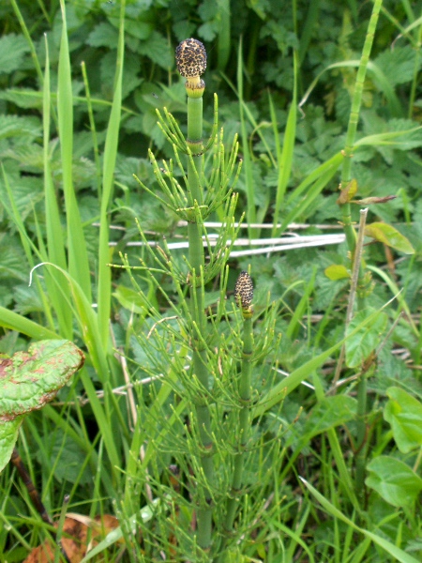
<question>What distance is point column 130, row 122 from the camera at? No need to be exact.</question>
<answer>About 36 inches.</answer>
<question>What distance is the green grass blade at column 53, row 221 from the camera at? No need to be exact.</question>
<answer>About 27 inches.</answer>
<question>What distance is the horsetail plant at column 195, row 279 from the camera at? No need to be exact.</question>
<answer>About 21 inches.</answer>
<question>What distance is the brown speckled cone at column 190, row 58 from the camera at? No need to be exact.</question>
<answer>About 19 inches.</answer>
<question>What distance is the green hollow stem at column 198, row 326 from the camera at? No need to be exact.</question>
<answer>About 22 inches.</answer>
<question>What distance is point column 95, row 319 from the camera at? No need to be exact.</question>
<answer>About 26 inches.</answer>
